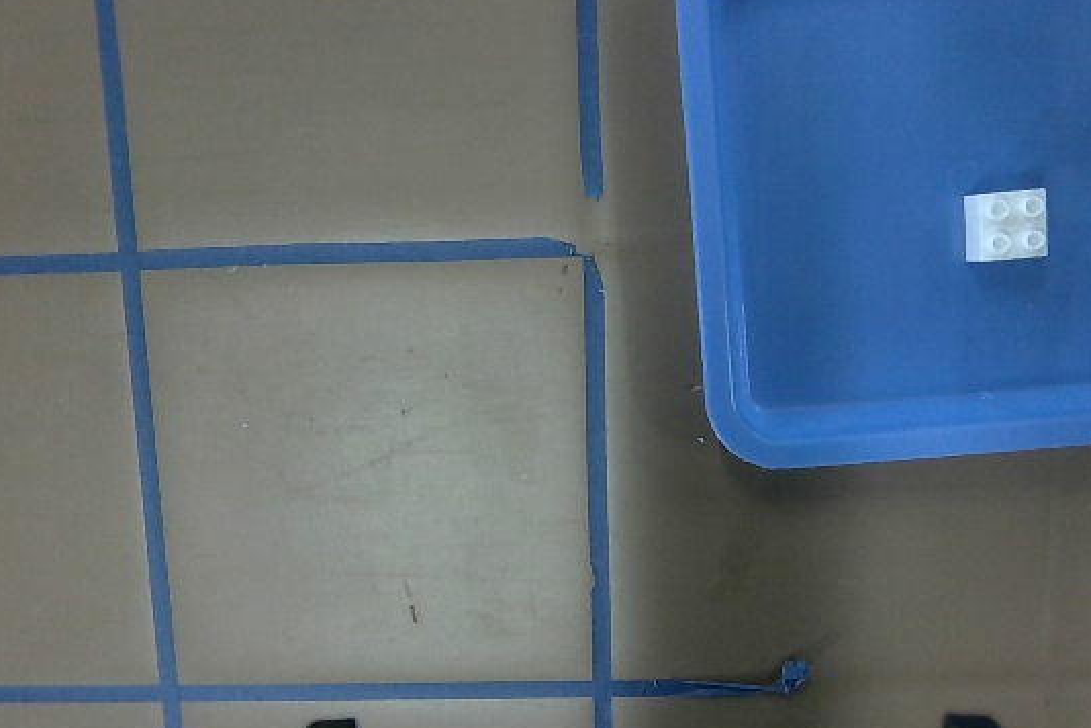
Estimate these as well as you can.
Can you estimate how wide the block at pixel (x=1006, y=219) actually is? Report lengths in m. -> 0.037 m
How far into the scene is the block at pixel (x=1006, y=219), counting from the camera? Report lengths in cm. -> 45.0 cm
